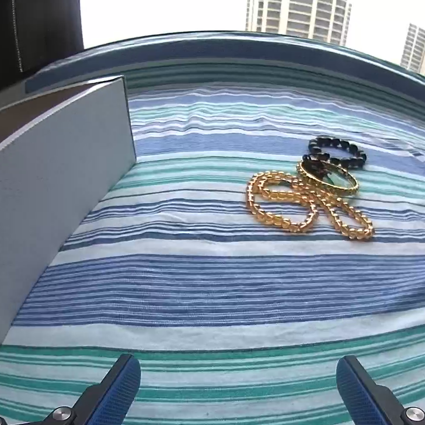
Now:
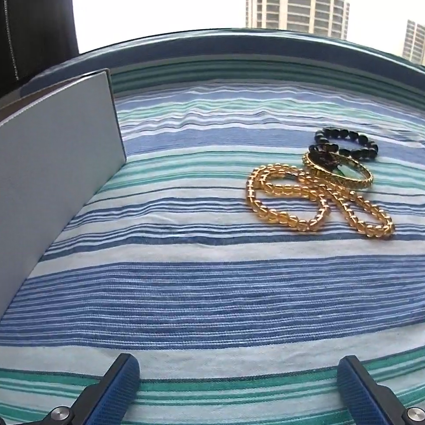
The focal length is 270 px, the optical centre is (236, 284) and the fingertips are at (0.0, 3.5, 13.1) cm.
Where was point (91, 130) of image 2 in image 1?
[108, 133]
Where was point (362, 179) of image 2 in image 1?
[348, 187]
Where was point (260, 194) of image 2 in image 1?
[258, 198]
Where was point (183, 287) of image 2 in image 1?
[193, 276]
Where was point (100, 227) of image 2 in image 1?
[116, 222]
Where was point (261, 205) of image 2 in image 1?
[259, 208]
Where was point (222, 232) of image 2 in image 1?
[225, 230]
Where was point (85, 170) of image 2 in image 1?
[100, 169]
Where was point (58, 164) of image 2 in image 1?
[79, 164]
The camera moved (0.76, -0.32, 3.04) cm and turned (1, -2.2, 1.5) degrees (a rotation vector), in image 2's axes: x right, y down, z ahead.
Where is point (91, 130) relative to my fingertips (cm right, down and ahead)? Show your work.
Same point in image 1: (108, 133)
Lens distortion: too large to triangulate
Estimated depth ≈ 17.1 cm
Right of the camera ≈ -11.9 cm
Down from the camera ≈ -12.6 cm
From the fingertips = (right, down, depth) - fingertips = (-11.9, -12.6, 17.1) - (0.0, 3.5, 13.1) = (-11.9, -16.1, 4.0) cm
Between the fingers? no
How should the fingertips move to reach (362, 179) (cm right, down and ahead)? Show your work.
Same point in image 1: (348, 187)
Lens distortion: too large to triangulate
Estimated depth ≈ 19.6 cm
Right of the camera ≈ 10.5 cm
Down from the camera ≈ -8.7 cm
From the fingertips = (right, down, depth) - fingertips = (10.5, -8.7, 19.6) - (0.0, 3.5, 13.1) = (10.5, -12.2, 6.5) cm
Between the fingers? no
